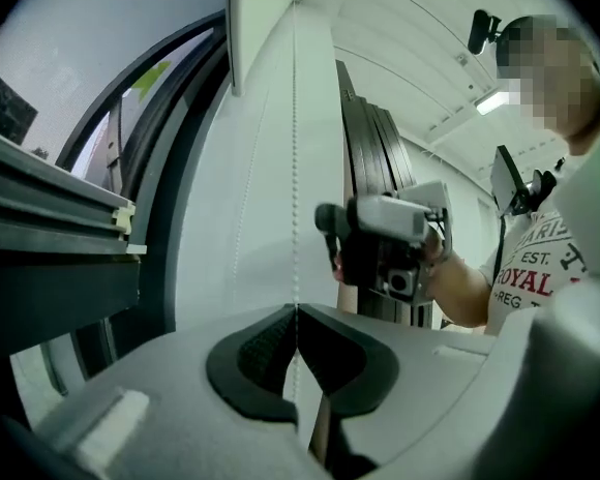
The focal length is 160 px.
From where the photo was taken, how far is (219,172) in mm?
207

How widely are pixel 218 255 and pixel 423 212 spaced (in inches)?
9.43

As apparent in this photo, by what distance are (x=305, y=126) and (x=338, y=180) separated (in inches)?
4.75

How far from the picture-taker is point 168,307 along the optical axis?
0.161m

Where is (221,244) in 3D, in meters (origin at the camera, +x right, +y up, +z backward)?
(-0.109, -0.007, -0.203)

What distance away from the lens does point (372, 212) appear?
0.330 feet

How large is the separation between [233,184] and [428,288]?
29.1 centimetres

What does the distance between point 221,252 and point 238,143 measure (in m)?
0.178

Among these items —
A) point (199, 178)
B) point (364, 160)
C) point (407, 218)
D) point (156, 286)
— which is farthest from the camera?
point (364, 160)

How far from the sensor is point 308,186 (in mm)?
238

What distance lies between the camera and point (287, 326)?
0.094 meters

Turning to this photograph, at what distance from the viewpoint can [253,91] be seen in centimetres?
22.8

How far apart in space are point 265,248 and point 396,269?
0.167 meters

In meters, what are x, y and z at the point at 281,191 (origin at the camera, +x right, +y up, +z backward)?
(-0.027, 0.073, -0.227)

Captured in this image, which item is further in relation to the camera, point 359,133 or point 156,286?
point 359,133

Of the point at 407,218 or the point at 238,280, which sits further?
the point at 238,280

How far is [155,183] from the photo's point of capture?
0.467 feet

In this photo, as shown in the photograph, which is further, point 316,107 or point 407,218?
point 316,107

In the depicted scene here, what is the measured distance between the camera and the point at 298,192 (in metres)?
0.233

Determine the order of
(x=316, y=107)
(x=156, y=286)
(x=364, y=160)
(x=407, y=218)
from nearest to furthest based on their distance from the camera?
(x=407, y=218)
(x=156, y=286)
(x=316, y=107)
(x=364, y=160)

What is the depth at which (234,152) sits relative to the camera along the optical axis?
214 millimetres

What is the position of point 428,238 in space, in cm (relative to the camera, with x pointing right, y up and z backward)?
(13.7, 0.0, -14.1)

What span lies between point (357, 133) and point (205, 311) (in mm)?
487
